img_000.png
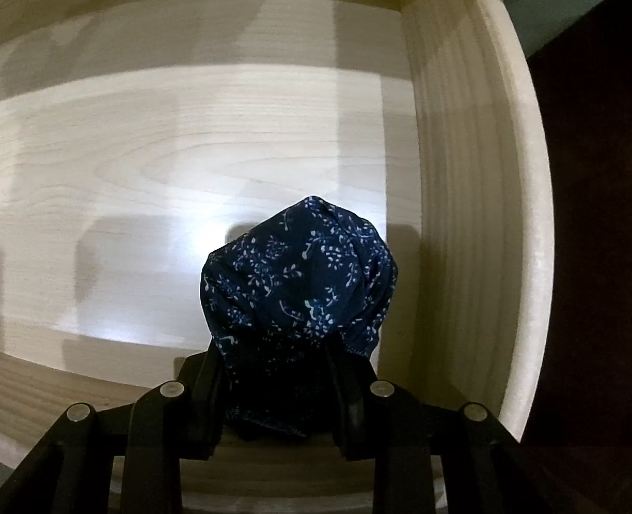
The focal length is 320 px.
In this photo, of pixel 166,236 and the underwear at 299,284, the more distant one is pixel 166,236.
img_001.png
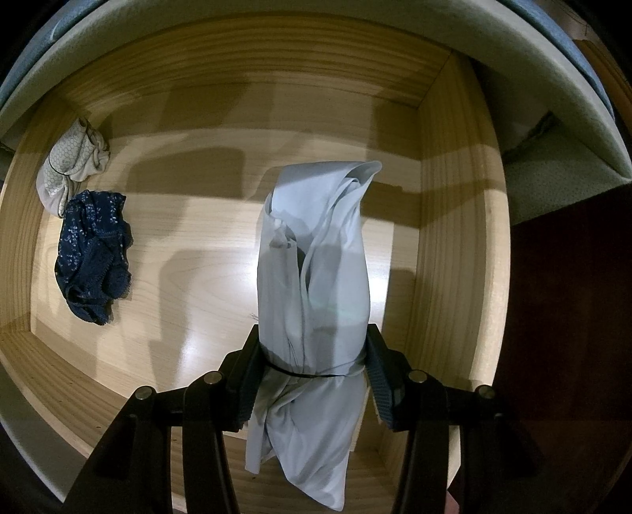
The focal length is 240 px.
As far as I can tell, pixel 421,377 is 7.5 centimetres from the camera.
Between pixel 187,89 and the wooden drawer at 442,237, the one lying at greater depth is pixel 187,89.
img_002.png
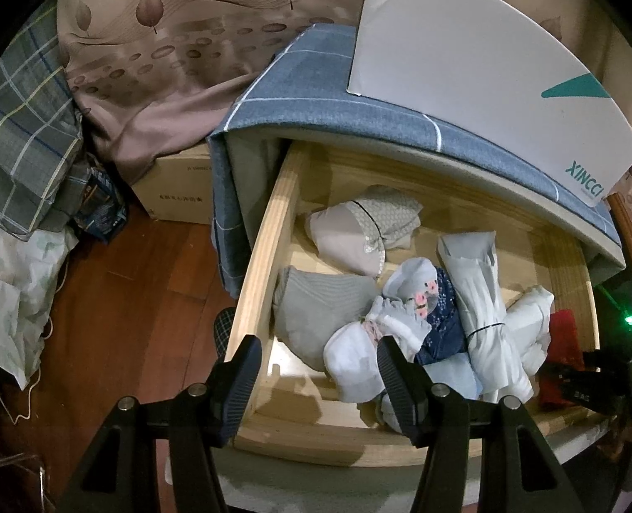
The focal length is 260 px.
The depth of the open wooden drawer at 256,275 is 15.5 centimetres.
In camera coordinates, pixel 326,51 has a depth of 19.9 centimetres.
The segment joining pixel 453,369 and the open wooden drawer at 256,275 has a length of 16.5 centimetres.
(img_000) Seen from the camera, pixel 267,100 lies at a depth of 15.4 centimetres.
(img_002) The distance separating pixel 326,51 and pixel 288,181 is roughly 15.5 centimetres.
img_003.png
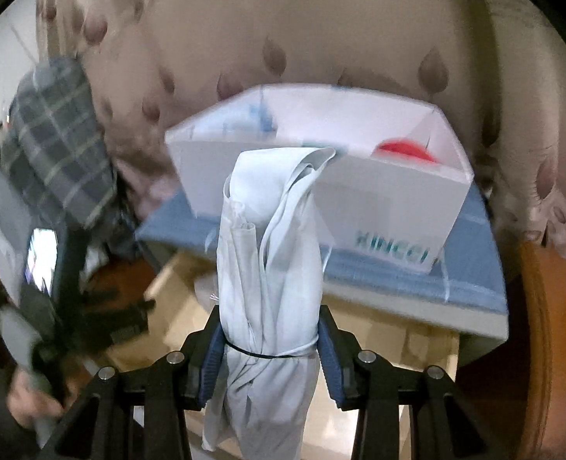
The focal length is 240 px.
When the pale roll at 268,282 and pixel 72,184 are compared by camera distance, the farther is pixel 72,184.
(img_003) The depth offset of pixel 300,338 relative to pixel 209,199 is -17.0 centimetres.
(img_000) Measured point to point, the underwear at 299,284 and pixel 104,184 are 12.6 centimetres apart.
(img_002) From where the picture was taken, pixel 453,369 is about 16.7 centimetres away.
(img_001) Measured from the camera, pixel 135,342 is 13.4 centimetres away.
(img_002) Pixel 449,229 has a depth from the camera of 27.5 centimetres.
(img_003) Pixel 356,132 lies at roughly 35.1 centimetres from the camera.
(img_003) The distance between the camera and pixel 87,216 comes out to 60.1 centimetres.
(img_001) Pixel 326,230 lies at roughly 9.6 centimetres from the camera.
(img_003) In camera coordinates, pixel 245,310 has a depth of 9.3 centimetres.
